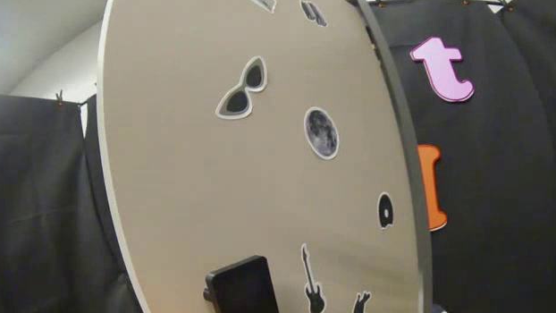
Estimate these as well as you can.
[INFO] range to pixel (x=482, y=127) (m): 0.899
[INFO] more remote of pixel (x=399, y=122) and pixel (x=149, y=308): pixel (x=399, y=122)
[INFO] lens-to-pixel (x=368, y=26) distance (m): 0.445
